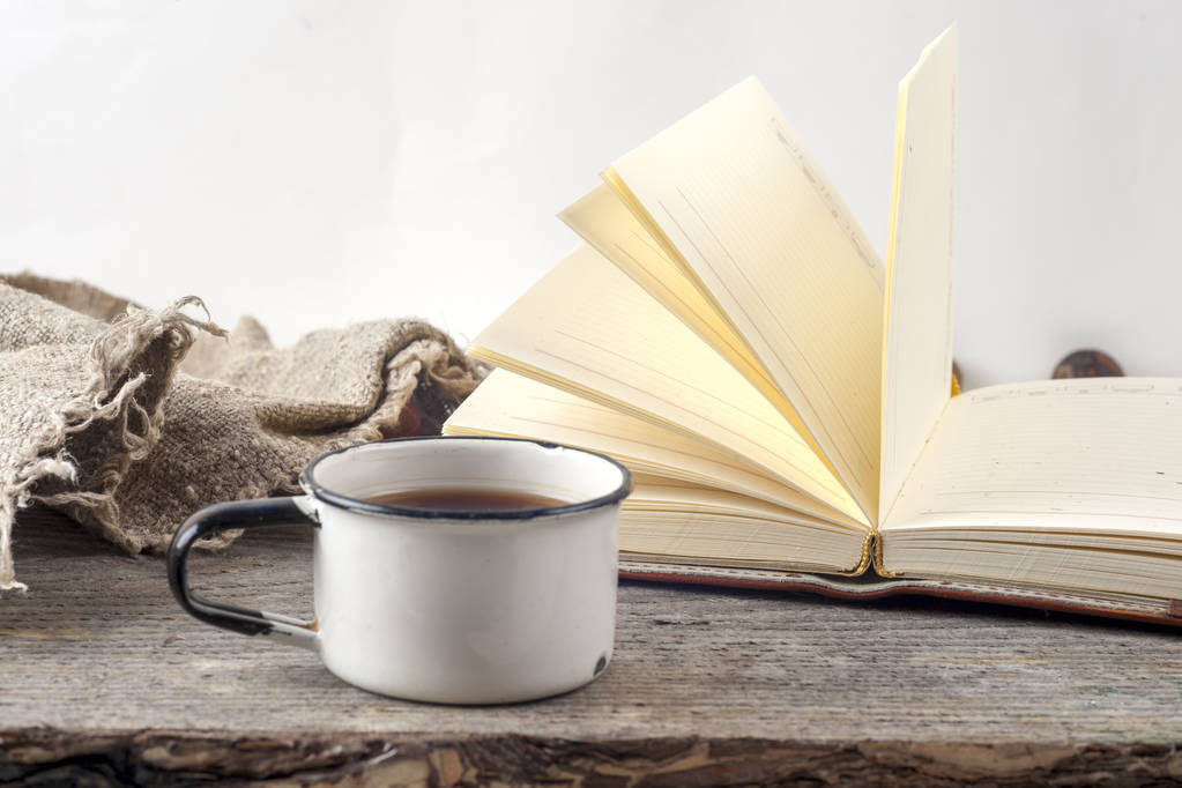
Between the black mug rim and the lined notebook page near x=917, y=266, which is nearer the lens? Answer in a sentence.
Between the lined notebook page near x=917, y=266 and the black mug rim, the one that comes first in depth is the black mug rim.
From the lined notebook page near x=917, y=266, how far is the spot at x=1149, y=496? A rough figure will do. Answer in a sentence.
The lined notebook page near x=917, y=266 and the spot at x=1149, y=496 are 4 inches apart.
Based on this photo, what's the distance between the spot at x=1121, y=676 and the metal handle curve near x=225, y=610? A rough figure will do. Answer in a sentence.
The estimated distance from the metal handle curve near x=225, y=610 to the spot at x=1121, y=676 is 9 inches.
Which sits in front relative to the camera, the white enamel mug near x=445, y=569 or the spot at x=1149, y=496? Answer in a sentence.
In this photo, of the white enamel mug near x=445, y=569 and the spot at x=1149, y=496, the one closer to the camera is the white enamel mug near x=445, y=569.
